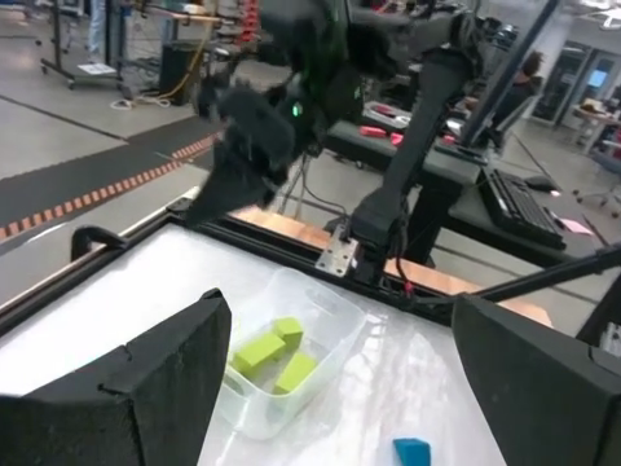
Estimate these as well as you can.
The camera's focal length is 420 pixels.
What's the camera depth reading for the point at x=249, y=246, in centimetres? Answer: about 73.4 cm
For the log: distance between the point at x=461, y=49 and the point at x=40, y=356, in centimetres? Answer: about 60.7 cm
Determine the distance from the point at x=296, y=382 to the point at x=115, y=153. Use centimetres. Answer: about 285.0 cm
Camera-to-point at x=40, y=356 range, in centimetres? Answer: about 45.0 cm
